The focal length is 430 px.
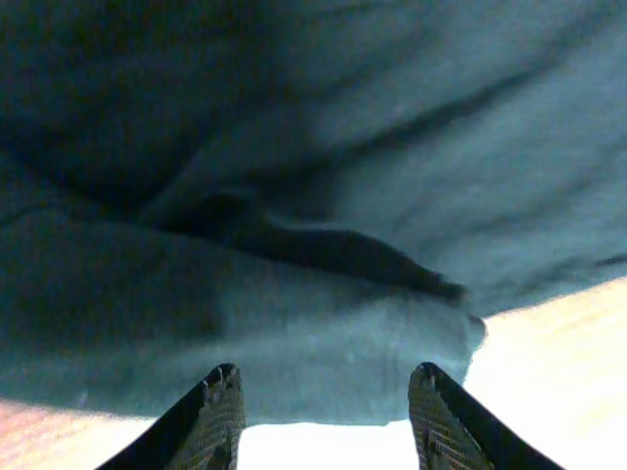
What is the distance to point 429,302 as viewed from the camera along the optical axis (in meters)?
0.146

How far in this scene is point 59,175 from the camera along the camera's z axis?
122mm

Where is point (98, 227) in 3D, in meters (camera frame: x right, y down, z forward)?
(-0.061, -0.002, 0.123)

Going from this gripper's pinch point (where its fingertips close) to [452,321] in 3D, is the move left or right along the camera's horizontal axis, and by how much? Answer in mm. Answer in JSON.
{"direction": "right", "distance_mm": 47}

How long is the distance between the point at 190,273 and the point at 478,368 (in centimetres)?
11.4

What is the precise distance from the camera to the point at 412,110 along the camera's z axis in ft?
0.437

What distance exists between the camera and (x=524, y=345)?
0.163 m

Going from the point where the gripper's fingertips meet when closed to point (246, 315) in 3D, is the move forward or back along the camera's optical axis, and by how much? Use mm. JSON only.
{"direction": "forward", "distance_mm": 36}

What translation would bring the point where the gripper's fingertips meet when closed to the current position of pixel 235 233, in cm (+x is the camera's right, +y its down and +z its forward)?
(-2.7, -3.4, 3.9)

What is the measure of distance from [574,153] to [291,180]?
10.0cm

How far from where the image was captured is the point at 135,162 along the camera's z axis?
124 millimetres

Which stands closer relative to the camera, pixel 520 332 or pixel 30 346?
pixel 30 346

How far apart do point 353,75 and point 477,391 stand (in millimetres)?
128

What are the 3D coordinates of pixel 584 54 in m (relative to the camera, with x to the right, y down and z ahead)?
(0.091, -0.061, 0.138)

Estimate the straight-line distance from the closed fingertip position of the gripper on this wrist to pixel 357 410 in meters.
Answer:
0.065

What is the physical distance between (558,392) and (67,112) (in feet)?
0.669

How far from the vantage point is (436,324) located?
14.5 centimetres

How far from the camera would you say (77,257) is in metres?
0.123

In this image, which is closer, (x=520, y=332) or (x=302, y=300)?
(x=302, y=300)

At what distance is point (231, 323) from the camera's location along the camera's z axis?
0.429 feet

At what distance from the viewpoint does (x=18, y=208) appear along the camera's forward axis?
11.9 centimetres

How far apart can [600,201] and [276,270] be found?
0.121 meters

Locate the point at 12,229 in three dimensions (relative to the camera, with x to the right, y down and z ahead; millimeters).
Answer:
(-84, -2, 120)

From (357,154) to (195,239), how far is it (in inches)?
2.22

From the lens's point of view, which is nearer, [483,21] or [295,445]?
[483,21]
